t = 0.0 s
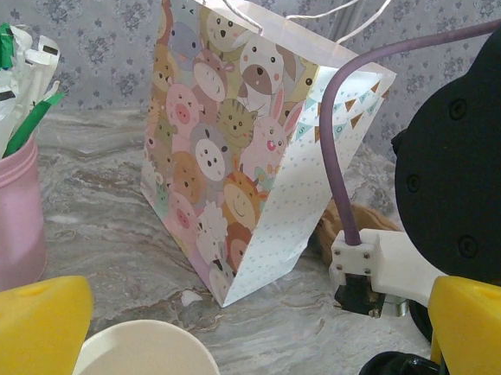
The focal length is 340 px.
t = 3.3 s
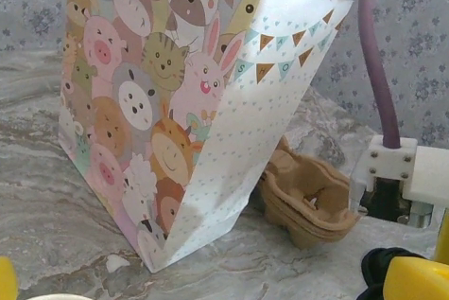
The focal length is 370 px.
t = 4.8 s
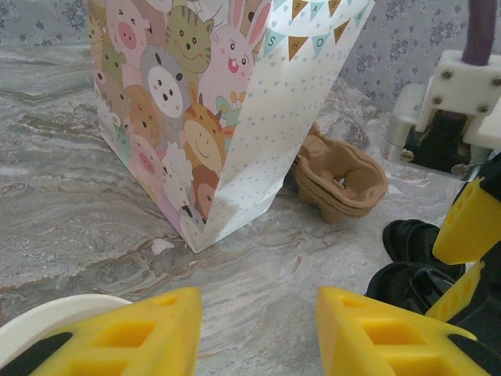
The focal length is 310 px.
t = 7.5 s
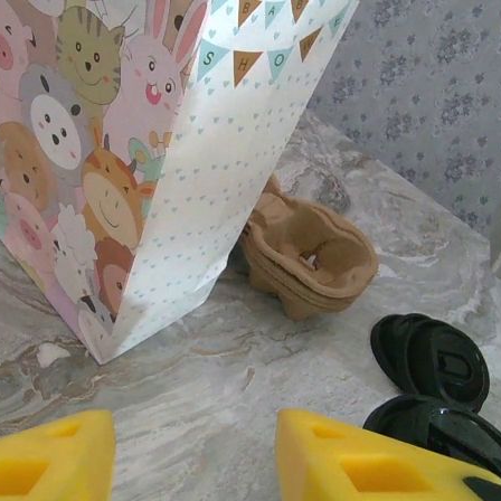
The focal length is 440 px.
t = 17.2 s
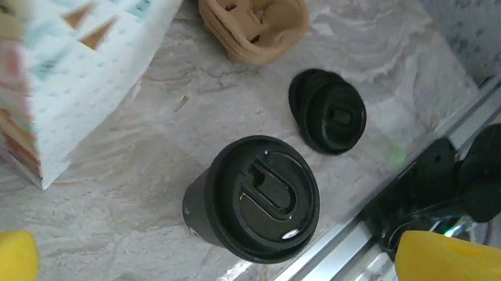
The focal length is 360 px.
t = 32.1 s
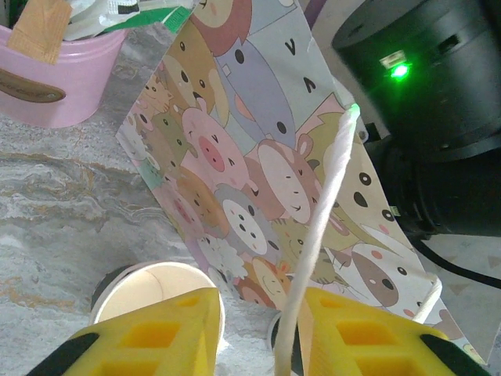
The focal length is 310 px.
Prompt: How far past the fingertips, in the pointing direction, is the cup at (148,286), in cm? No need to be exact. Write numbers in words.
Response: sixteen centimetres

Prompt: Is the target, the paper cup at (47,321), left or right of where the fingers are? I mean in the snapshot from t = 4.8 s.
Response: left

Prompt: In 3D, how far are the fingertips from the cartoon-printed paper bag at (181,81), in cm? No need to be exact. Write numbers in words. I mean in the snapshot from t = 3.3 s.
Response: nineteen centimetres

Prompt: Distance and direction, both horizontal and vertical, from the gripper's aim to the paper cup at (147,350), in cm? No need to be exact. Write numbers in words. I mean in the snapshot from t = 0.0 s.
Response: left by seven centimetres; down by twelve centimetres

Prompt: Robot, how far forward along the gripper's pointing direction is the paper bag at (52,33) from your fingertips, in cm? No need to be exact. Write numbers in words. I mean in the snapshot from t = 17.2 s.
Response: three centimetres

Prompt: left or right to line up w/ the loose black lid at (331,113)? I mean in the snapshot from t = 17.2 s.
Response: right

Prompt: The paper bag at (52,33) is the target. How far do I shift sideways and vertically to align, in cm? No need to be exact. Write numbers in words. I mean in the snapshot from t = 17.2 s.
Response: left by five centimetres; up by five centimetres

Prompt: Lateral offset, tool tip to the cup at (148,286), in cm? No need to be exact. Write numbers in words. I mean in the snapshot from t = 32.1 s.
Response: left by eleven centimetres

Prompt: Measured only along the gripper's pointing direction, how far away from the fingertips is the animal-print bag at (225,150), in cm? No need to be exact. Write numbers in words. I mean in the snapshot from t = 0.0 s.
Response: twenty-two centimetres

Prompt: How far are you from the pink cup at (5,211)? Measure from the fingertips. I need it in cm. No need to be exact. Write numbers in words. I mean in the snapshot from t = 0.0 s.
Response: twenty-five centimetres

